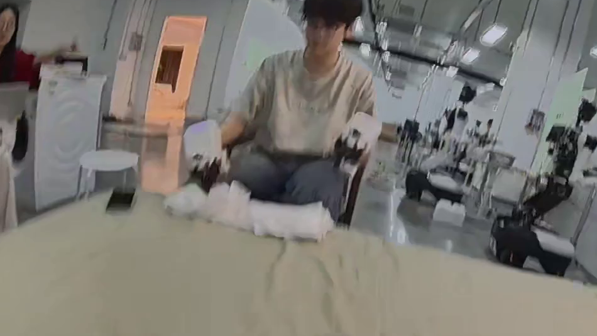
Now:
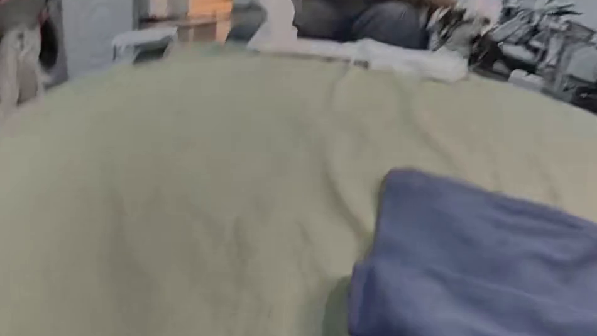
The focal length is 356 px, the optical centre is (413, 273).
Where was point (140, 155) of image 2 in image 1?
[139, 332]
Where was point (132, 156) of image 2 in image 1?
[134, 332]
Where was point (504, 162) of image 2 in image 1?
out of view
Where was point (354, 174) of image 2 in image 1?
out of view
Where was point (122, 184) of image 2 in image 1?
out of view
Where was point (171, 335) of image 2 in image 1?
out of view
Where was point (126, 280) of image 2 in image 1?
out of view
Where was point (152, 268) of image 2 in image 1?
out of view
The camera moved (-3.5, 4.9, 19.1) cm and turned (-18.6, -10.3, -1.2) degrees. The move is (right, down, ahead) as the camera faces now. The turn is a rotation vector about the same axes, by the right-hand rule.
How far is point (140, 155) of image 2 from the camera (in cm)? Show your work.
Match in image 1: (139, 332)
Lens distortion: too large to triangulate
Estimated depth ≈ 26.9 cm
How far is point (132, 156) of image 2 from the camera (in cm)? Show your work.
Match in image 1: (134, 332)
Lens distortion: too large to triangulate
Estimated depth ≈ 26.5 cm
